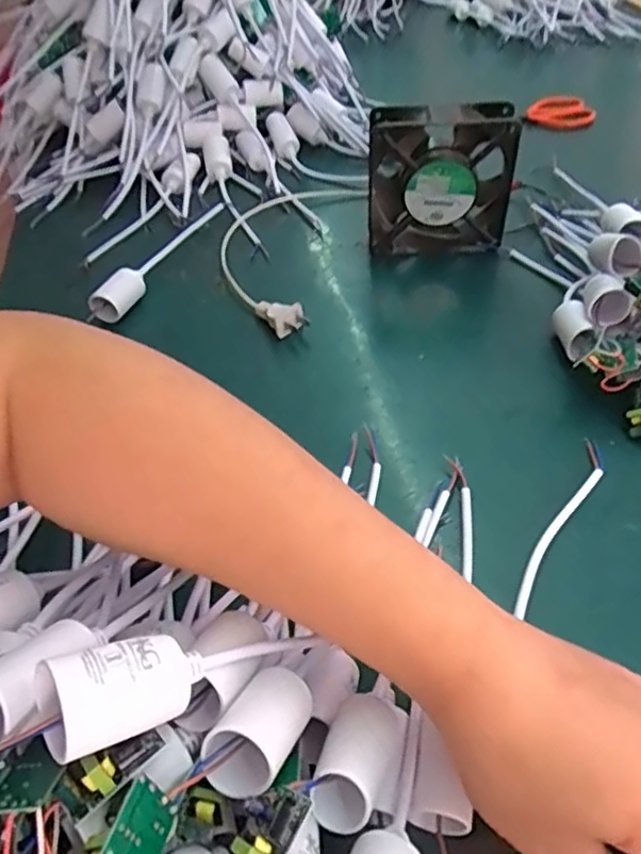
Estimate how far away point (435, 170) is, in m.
0.54
